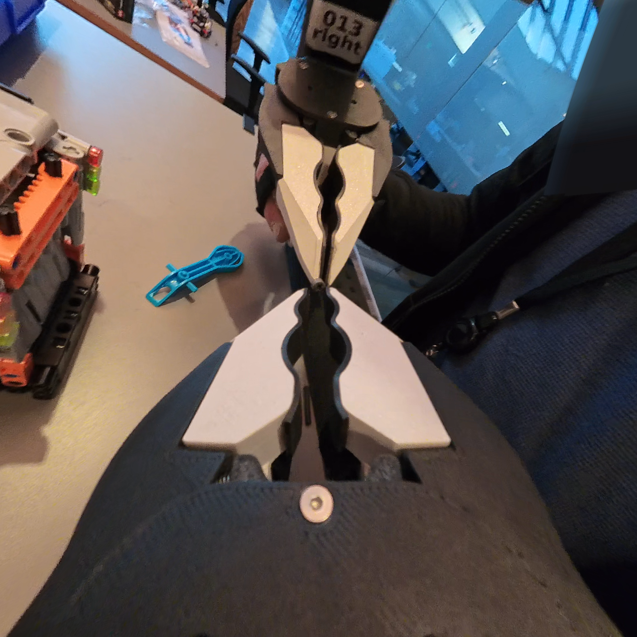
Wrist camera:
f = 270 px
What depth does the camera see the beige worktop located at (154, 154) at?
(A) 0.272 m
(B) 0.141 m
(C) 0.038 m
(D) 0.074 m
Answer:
A
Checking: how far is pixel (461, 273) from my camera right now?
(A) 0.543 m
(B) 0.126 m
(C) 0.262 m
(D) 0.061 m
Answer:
C
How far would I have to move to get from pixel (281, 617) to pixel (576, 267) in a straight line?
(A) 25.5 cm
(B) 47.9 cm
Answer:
A
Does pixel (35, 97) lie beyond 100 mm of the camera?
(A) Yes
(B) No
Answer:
A
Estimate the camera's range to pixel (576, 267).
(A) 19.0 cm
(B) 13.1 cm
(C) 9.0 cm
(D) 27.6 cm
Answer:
A
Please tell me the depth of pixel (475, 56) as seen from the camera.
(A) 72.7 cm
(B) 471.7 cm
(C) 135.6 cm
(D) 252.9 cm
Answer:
D
